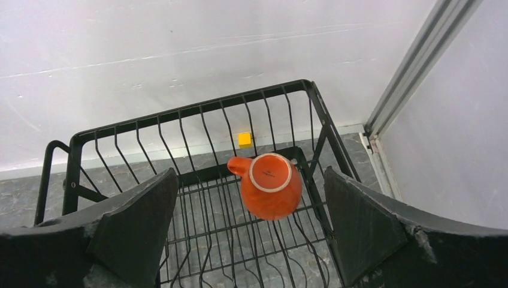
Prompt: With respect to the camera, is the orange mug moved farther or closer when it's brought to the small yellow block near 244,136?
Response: Farther.

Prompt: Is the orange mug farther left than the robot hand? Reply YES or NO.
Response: NO.

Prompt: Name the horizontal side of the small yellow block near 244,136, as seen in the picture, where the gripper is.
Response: Right.

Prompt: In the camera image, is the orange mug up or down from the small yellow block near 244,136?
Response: Down.

